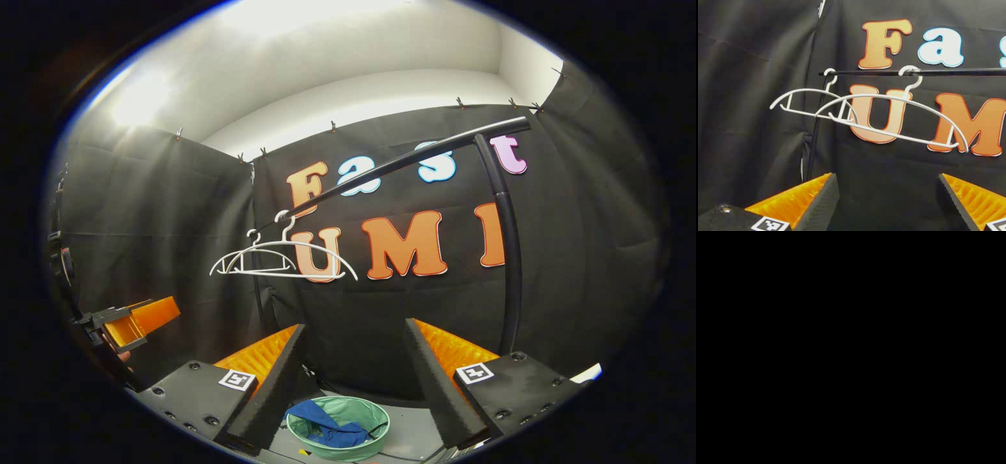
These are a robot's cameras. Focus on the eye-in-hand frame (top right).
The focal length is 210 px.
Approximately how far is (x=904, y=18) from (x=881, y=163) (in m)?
0.868

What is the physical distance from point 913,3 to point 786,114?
38.35 inches

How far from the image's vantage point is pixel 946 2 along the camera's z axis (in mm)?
893

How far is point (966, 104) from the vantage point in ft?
2.767

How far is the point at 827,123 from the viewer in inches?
45.06

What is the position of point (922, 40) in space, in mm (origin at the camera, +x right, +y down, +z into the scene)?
(346, -418, 934)

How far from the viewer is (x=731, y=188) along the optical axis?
753 millimetres

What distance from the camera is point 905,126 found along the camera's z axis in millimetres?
962

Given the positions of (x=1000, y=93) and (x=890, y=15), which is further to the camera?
(x=890, y=15)

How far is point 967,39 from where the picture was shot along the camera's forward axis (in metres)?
0.845

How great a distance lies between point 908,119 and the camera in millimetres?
956

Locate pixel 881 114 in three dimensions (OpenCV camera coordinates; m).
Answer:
(0.142, -0.002, 1.004)

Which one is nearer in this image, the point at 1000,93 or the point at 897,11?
the point at 1000,93

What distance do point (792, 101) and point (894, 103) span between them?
1.713 ft

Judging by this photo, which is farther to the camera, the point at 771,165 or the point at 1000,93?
the point at 771,165

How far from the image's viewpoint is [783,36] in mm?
991

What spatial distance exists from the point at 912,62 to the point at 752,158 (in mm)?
920

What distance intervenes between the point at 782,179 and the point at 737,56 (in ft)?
2.237

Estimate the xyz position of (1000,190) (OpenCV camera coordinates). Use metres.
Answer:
(0.656, 0.448, 0.751)

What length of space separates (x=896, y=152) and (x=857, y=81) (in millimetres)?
447

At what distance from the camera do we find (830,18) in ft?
3.838
